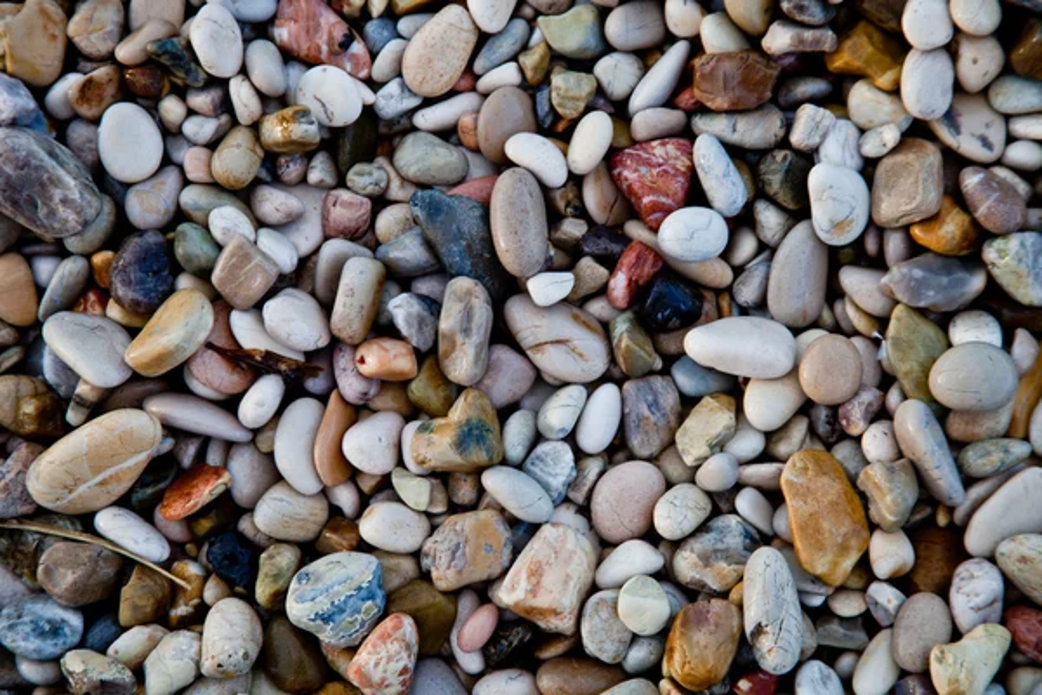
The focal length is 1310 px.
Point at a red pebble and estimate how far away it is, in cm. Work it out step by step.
Pixel: (655, 178)
Edges: (645, 223), (666, 138)
Size in pixels = √((666 - 645)² + (223 - 138)²) = 88 px
Physical size ≈ 2.5 cm
Distance from the camera = focal length × physical size / size in pixels = 1310 × 2.5 / 88 = 37.2 cm
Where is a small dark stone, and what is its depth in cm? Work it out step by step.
Pixel: (461, 237)
Edges: (422, 191), (506, 292)
Size in pixels = √((506 - 422)² + (292 - 191)²) = 131 px
Physical size ≈ 3.7 cm
Distance from the camera = focal length × physical size / size in pixels = 1310 × 3.7 / 131 = 37.0 cm
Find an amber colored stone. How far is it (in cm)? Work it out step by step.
Pixel: (824, 515)
Edges: (806, 450), (841, 582)
Size in pixels = √((841 - 806)² + (582 - 450)²) = 137 px
Physical size ≈ 3.7 cm
Distance from the camera = focal length × physical size / size in pixels = 1310 × 3.7 / 137 = 35.4 cm
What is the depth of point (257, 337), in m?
0.371
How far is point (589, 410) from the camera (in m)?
0.374
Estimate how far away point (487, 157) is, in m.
0.391
